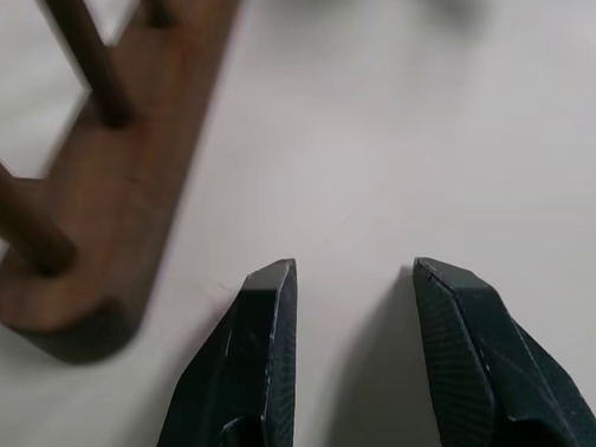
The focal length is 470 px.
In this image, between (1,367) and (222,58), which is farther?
(222,58)

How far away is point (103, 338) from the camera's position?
93 mm

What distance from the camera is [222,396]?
0.065m

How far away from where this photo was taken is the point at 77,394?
0.312 ft

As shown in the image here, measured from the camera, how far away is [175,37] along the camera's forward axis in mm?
149

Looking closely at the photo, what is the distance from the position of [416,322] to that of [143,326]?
59mm

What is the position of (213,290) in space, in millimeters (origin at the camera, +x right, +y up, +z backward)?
(-19, -15, -106)

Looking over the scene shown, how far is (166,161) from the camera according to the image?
123 millimetres

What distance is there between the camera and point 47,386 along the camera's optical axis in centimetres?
9.6

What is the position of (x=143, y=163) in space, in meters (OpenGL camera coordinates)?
(-0.038, 0.015, -0.118)

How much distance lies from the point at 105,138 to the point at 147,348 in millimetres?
55

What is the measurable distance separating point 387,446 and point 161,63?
121 mm

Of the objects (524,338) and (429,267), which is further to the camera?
(429,267)

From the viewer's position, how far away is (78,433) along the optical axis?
9.1 centimetres

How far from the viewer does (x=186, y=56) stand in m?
0.146

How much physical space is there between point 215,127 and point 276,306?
6.5cm

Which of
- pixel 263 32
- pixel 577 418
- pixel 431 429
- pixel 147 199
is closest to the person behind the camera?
pixel 577 418

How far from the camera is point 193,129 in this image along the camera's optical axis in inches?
5.14

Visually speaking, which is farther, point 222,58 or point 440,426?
point 222,58

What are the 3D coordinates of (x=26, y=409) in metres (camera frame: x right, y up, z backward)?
(-0.054, -0.037, -0.093)

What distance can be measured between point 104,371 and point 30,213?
35 millimetres

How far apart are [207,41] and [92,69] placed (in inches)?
2.06

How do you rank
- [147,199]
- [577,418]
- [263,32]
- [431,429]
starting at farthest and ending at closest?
1. [263,32]
2. [147,199]
3. [431,429]
4. [577,418]
